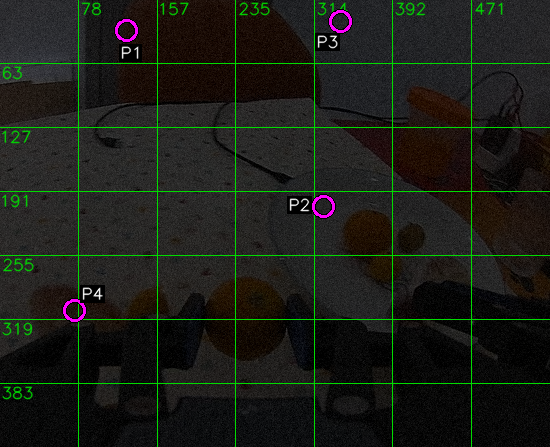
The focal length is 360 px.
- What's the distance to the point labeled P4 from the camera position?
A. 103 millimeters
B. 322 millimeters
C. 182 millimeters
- C
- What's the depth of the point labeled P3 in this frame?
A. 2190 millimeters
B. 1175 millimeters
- B
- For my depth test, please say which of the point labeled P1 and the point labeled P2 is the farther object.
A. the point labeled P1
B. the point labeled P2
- A
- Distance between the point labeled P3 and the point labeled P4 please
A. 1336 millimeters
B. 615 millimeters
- A
